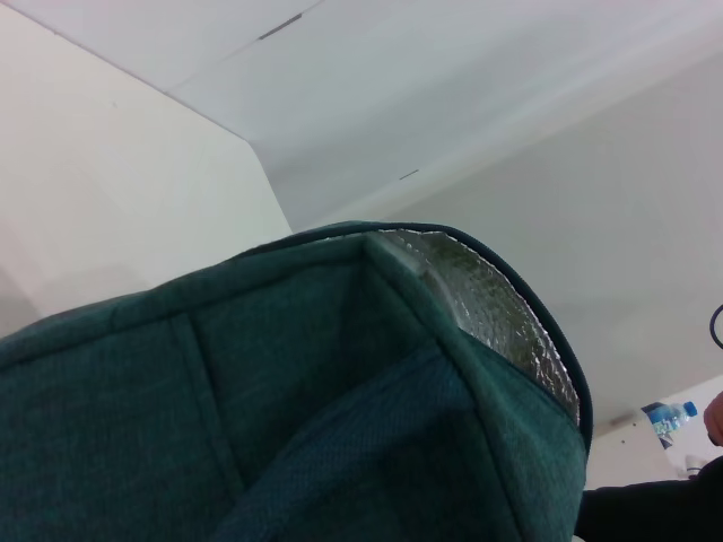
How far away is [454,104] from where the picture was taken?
999 millimetres

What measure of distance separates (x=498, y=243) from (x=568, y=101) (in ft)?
1.152

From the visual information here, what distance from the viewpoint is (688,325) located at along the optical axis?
1466mm

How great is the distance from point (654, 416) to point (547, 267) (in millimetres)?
405

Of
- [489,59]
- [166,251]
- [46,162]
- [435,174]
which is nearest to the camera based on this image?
[46,162]

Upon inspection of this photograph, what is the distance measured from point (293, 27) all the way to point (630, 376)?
1.181 meters

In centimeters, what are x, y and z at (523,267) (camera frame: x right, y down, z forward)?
(36.7, -1.6, 149.8)

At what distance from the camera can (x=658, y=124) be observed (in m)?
1.427

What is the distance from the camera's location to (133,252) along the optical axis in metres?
0.459

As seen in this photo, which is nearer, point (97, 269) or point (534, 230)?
point (97, 269)

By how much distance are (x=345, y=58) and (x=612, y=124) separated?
0.917 meters

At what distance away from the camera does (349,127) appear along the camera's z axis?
90.8 cm

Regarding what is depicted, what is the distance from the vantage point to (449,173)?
1401 millimetres

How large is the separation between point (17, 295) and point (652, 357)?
1.407 metres

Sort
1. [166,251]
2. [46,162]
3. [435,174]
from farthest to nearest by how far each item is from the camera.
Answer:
[435,174] > [166,251] > [46,162]

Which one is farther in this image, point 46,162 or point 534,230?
point 534,230

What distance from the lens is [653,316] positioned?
1.473 metres

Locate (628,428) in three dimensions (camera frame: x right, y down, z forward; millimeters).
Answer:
(595, 336, 1510)

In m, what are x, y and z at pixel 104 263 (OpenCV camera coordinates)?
(-0.152, -0.007, 0.421)

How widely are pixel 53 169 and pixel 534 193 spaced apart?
121.2cm

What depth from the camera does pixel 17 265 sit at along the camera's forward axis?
34.6cm

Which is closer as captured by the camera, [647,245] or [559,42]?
[559,42]

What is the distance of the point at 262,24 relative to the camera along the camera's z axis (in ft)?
1.901
